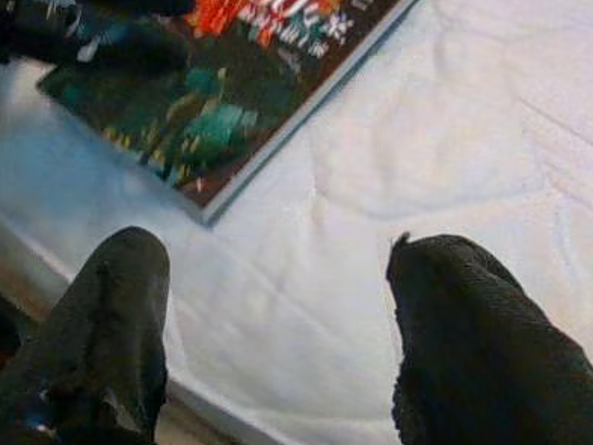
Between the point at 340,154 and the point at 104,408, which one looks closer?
the point at 104,408

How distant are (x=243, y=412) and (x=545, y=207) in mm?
181

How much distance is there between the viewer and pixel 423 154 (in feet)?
1.032

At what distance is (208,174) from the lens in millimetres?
310

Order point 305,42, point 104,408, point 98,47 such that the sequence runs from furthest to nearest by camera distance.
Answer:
point 305,42 > point 98,47 > point 104,408

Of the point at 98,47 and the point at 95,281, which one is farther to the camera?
the point at 98,47

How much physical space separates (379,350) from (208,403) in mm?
103

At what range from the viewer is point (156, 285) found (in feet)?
0.291

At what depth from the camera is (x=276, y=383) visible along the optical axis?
0.308 m

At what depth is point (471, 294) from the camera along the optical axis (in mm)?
81

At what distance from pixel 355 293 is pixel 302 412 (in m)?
0.066

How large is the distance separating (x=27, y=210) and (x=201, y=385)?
14.8 centimetres

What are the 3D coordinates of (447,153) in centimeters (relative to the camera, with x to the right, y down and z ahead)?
(7.5, -3.5, 31.4)

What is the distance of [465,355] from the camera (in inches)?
3.06

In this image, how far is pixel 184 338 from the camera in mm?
323

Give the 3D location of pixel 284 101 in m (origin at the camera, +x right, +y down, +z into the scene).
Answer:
(-0.007, -0.063, 0.318)

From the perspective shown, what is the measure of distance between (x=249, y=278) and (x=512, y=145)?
0.477ft

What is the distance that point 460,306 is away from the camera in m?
0.081

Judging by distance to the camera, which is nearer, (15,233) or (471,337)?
(471,337)

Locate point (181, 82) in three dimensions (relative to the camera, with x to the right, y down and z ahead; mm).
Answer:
(-64, -78, 334)

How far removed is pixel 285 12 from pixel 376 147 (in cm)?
9.6

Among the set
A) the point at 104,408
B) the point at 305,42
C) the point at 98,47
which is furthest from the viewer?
the point at 305,42

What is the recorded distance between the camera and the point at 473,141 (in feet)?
1.034
